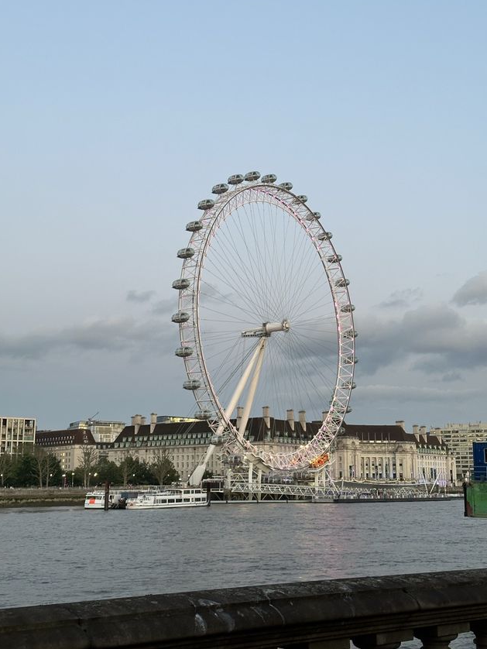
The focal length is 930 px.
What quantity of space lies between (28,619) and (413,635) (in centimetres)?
171

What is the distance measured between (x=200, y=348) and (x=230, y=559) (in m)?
38.6

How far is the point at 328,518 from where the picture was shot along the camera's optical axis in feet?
232

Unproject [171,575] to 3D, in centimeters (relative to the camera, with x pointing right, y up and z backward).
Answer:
(-225, -781, -2915)

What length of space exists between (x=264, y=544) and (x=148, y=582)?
1554 centimetres

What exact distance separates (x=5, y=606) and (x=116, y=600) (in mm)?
20183

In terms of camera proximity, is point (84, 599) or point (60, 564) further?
point (60, 564)

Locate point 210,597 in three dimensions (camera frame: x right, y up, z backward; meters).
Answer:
(-0.12, -0.98, -3.35)

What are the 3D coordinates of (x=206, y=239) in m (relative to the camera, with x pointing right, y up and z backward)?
(-2.86, 6.53, -71.93)

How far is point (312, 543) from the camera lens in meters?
42.1

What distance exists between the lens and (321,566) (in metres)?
30.6

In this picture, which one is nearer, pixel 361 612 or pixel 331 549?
pixel 361 612

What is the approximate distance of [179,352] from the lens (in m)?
72.3

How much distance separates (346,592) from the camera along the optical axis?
3.63m

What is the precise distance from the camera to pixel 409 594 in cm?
379

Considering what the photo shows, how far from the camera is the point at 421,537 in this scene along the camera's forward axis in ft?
151

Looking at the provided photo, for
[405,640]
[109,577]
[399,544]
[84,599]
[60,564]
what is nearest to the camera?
[405,640]

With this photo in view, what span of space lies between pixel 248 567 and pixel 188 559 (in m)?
4.29

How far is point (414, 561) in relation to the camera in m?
32.2

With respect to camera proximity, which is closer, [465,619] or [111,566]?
[465,619]

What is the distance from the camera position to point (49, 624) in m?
2.93

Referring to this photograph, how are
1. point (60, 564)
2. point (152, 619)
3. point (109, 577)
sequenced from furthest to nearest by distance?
point (60, 564) → point (109, 577) → point (152, 619)

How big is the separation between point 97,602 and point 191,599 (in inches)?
14.1
